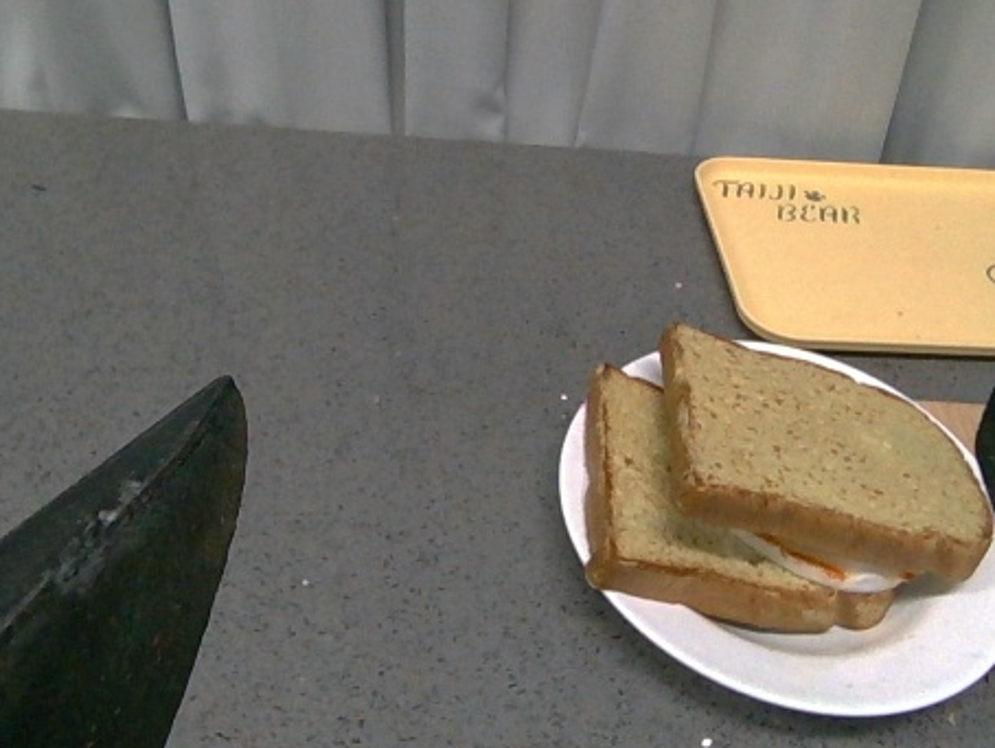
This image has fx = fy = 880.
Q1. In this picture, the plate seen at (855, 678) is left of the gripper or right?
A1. The answer is right.

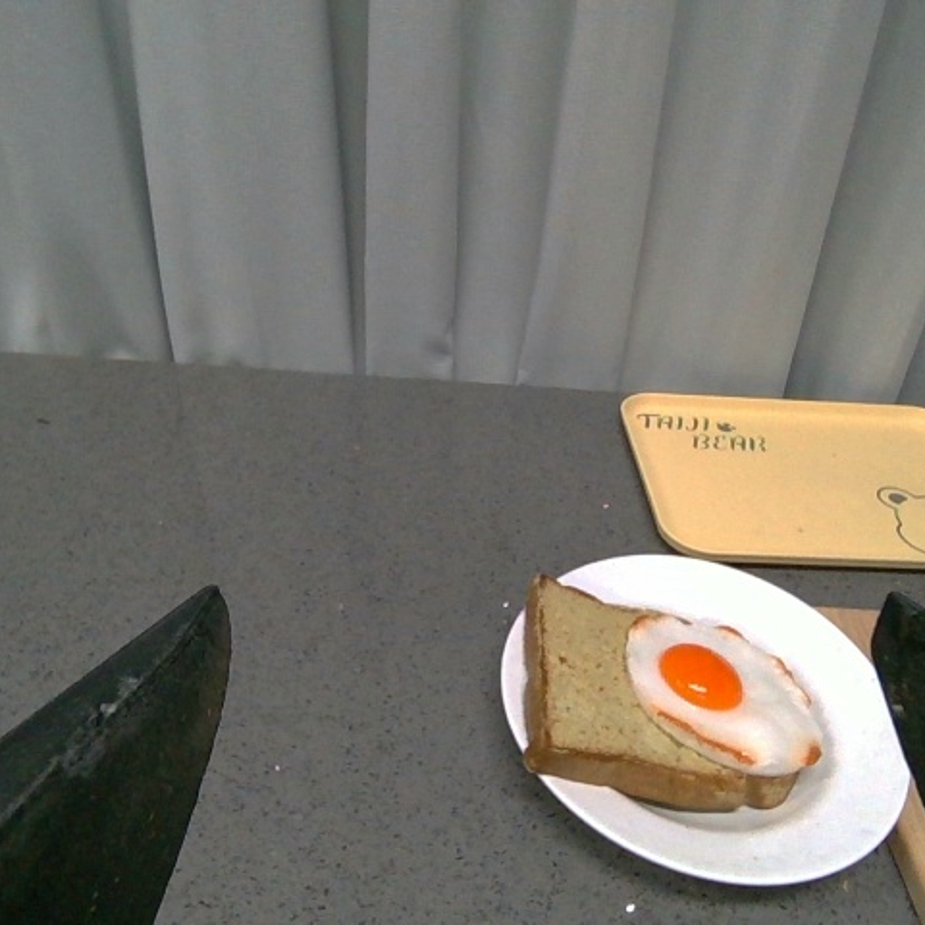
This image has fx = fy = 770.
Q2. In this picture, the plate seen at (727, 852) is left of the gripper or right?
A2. The answer is right.

